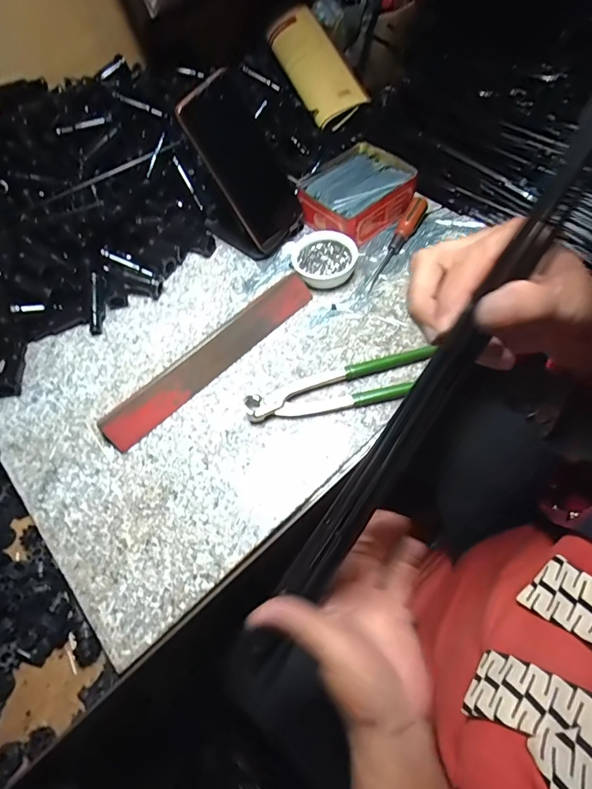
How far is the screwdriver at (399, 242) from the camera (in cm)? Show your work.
Opposite edges: (424, 197), (367, 293)
Actual size across the line of sight ≈ 12.9 cm
Size in pixels = √((424 − 367)² + (293 − 197)²) = 112 px
Focal length ≈ 420 px
Depth = focal length × actual size / size in pixels = 420 × 12.9 / 112 = 48.4 cm
